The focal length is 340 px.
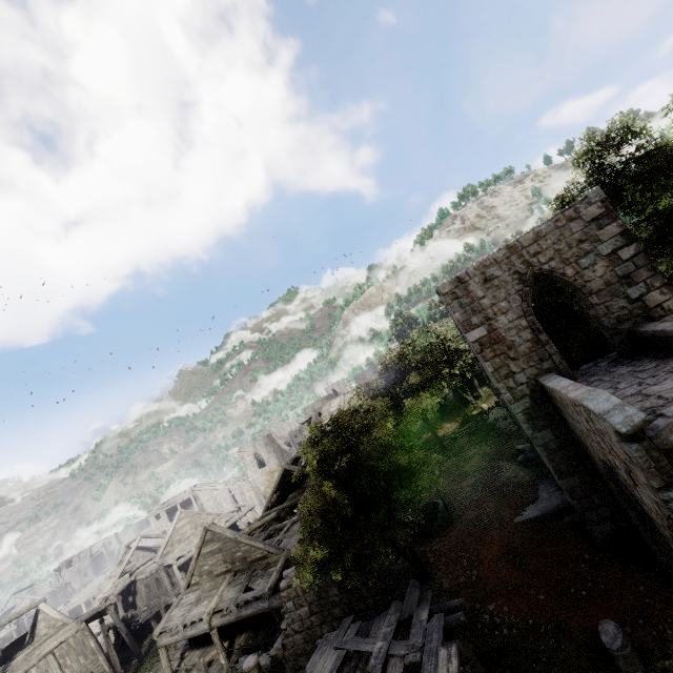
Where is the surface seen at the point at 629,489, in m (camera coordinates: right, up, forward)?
(7.04, -3.68, 8.09)

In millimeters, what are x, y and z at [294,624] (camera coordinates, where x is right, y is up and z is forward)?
(-1691, -11712, 13703)

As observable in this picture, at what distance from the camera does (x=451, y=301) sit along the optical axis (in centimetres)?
1271

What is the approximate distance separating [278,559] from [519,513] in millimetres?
12905

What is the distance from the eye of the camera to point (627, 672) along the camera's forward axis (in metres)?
7.96

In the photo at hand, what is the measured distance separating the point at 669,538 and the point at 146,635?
148ft

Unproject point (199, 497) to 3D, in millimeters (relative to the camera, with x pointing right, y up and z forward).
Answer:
(-23946, -28167, 58719)

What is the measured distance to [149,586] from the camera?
34094 millimetres

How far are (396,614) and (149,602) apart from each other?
36.2 m

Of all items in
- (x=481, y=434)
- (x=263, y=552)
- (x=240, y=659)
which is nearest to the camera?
(x=240, y=659)

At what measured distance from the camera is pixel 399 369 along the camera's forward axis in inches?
983

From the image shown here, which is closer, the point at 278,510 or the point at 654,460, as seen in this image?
the point at 654,460

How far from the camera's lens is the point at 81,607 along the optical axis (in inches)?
2142

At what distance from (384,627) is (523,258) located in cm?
1274

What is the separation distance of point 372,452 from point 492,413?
17.9 meters

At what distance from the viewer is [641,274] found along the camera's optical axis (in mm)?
10781

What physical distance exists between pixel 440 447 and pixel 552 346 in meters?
15.2

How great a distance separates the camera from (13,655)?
94.6 feet

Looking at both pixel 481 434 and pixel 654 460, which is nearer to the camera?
pixel 654 460

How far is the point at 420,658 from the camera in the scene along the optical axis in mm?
8250

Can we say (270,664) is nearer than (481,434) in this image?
Yes

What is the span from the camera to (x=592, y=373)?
1125 centimetres

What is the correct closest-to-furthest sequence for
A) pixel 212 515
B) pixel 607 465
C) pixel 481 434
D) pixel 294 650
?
pixel 607 465 → pixel 294 650 → pixel 481 434 → pixel 212 515
